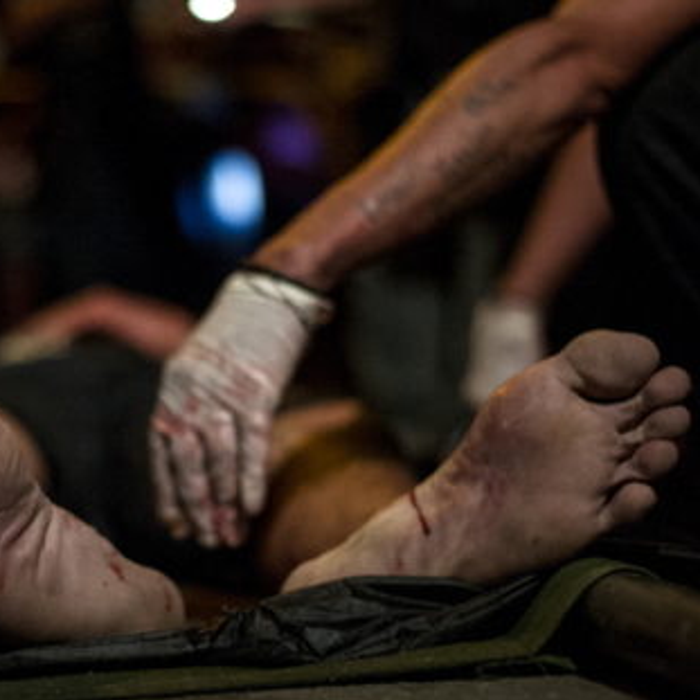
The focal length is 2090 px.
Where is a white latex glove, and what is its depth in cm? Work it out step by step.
Location: (228, 404)
Endpoints: (181, 536), (271, 275)
Apparent size = sqrt((271 - 181)**2 + (536 - 275)**2) = 276 px
Actual size ~ 16.0 cm
Depth = focal length * actual size / apparent size = 2090 * 16.0 / 276 = 121.2 cm
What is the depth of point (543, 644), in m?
1.028
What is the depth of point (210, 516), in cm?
119.6
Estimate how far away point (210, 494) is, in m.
1.198
